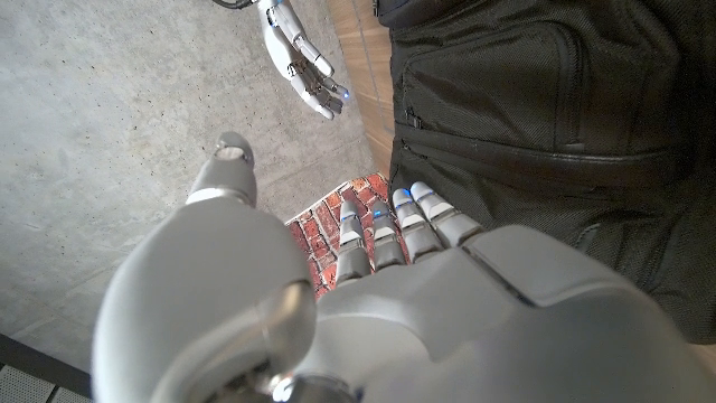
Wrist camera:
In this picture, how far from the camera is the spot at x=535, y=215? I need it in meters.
0.205 m
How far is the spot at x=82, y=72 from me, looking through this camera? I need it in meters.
0.716 m
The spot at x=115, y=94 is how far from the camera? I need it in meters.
0.760 m
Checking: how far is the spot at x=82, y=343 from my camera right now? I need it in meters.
1.048 m
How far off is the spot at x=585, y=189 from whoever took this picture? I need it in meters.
0.172 m
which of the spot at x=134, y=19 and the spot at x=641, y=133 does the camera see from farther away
the spot at x=134, y=19
